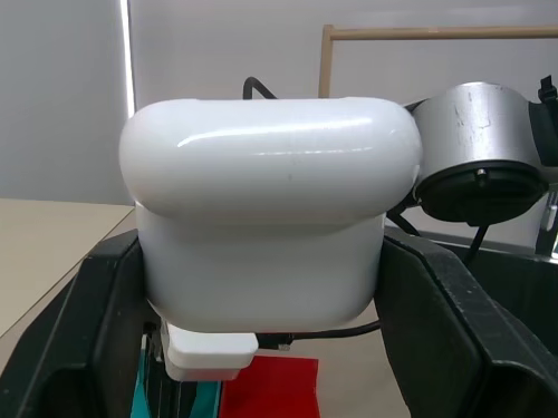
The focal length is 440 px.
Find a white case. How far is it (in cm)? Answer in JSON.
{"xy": [268, 212], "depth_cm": 7.6}
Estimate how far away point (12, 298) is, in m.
0.49
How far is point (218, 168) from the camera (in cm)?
7.2
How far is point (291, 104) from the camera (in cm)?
7.7
